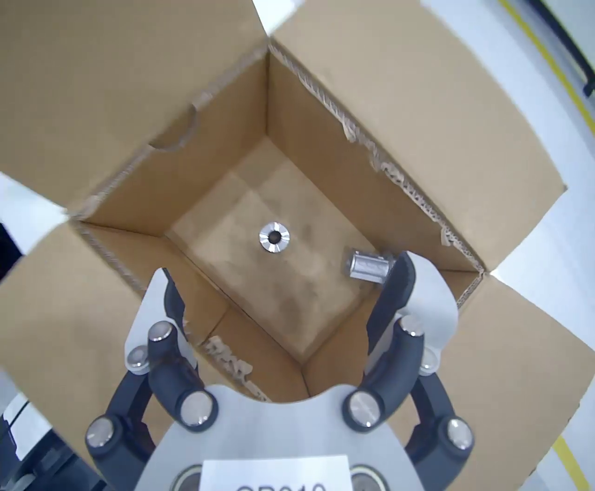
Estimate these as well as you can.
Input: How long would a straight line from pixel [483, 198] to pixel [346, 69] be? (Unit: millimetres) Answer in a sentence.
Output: In the real scene, pixel [483, 198] and pixel [346, 69] are separated by 175 mm, point to point.
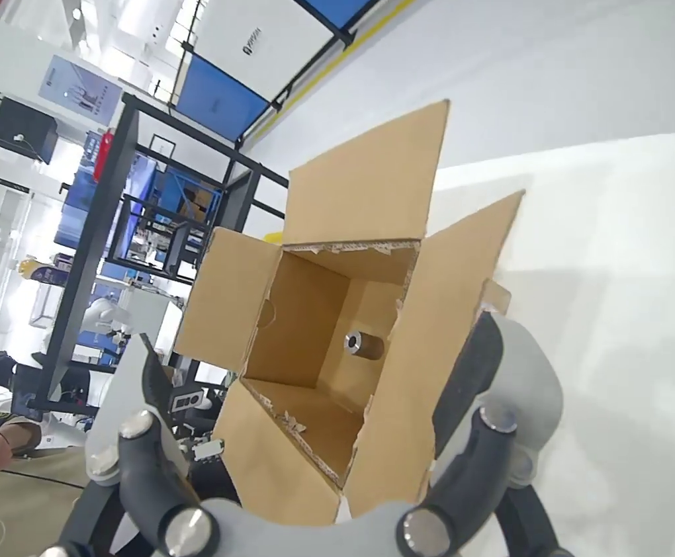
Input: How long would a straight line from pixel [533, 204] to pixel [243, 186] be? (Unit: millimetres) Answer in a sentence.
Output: In the real scene, pixel [533, 204] and pixel [243, 186] are separated by 839 mm, point to point.
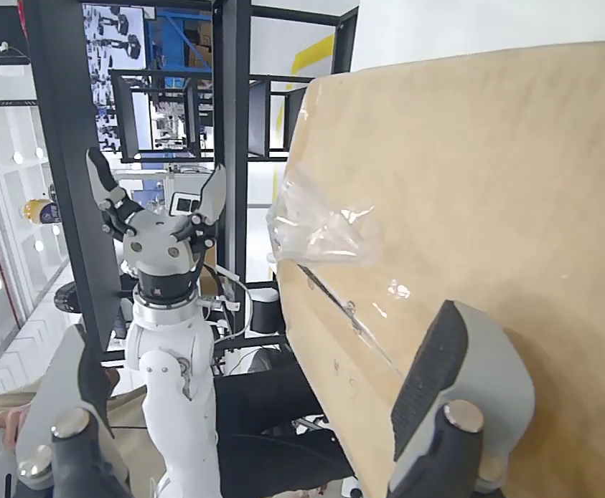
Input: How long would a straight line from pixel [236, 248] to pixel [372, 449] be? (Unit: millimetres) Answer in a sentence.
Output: In the real scene, pixel [236, 248] and pixel [372, 449] are separated by 594 mm, point to point.
